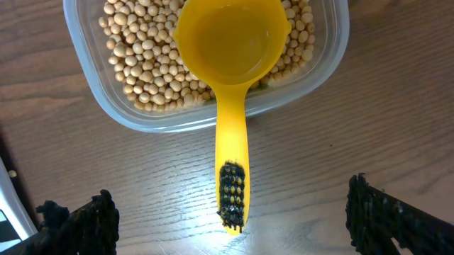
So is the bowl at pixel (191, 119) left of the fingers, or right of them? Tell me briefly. The answer is left.
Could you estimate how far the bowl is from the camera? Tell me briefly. About 14.9 centimeters from the camera.
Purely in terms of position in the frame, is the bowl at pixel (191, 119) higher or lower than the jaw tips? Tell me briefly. In the frame, the bowl at pixel (191, 119) appears higher than the jaw tips.
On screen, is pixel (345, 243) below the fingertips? Yes.
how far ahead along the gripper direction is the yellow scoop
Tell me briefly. Something like 8.6 centimeters.
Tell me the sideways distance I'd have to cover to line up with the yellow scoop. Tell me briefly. 0.4 centimeters right or so.
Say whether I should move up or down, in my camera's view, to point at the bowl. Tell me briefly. Up from the camera's view.
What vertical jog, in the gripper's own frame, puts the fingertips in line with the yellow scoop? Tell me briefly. Nudge it 6.5 centimeters up.
